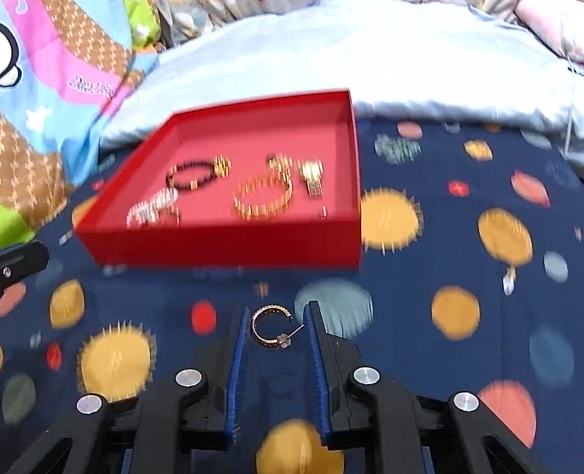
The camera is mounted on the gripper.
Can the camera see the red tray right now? yes
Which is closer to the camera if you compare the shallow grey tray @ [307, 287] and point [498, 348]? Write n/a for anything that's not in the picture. n/a
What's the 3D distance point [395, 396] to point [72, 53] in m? 0.808 meters
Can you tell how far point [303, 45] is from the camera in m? 0.639 meters
